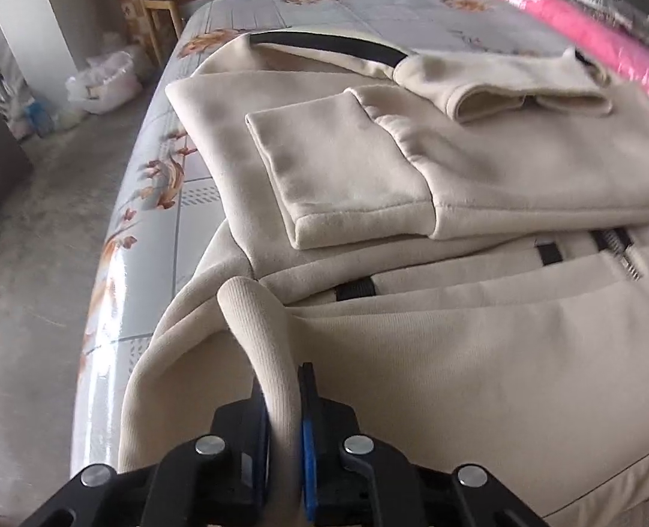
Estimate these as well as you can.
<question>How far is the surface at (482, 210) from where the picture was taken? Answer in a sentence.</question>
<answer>The distance from the camera to the surface at (482, 210) is 16 cm.</answer>
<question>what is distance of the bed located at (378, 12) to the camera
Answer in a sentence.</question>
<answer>The image puts the bed located at (378, 12) at a depth of 43 cm.</answer>
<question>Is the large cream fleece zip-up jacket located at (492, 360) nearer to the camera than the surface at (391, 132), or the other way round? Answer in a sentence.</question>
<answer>For the surface at (391, 132) versus the large cream fleece zip-up jacket located at (492, 360), closer to the camera is the large cream fleece zip-up jacket located at (492, 360).</answer>
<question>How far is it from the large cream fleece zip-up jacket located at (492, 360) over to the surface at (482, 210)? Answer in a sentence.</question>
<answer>The real-world distance between the large cream fleece zip-up jacket located at (492, 360) and the surface at (482, 210) is approximately 7 cm.</answer>
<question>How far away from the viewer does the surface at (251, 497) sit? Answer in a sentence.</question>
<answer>The distance between the camera and the surface at (251, 497) comes out to 6 cm.</answer>
